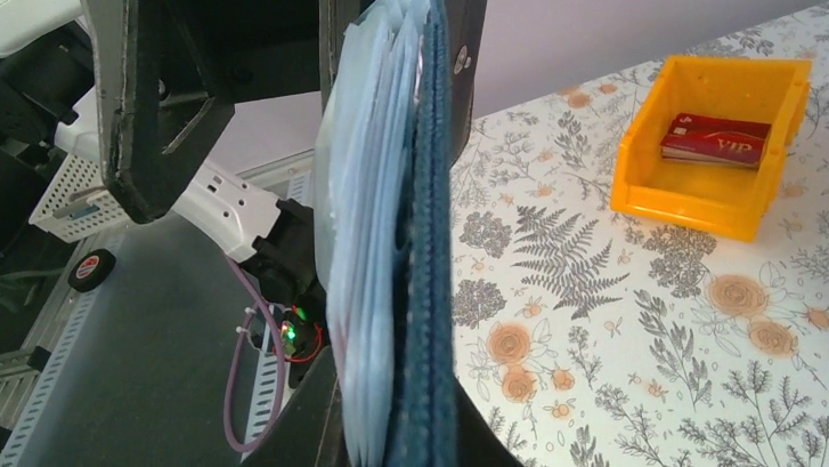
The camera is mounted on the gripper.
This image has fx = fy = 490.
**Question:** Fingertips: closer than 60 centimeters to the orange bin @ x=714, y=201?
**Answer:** Yes.

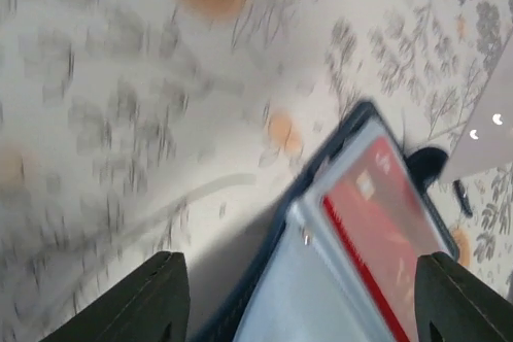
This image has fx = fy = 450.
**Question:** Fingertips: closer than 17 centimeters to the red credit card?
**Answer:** Yes.

